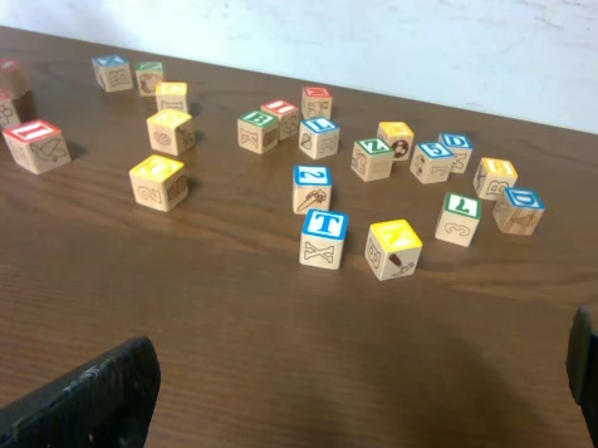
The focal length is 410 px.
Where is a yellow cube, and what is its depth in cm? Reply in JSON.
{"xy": [157, 176], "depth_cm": 30.7}
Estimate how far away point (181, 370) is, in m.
0.224
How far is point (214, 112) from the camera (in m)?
0.462
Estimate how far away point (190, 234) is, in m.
0.307
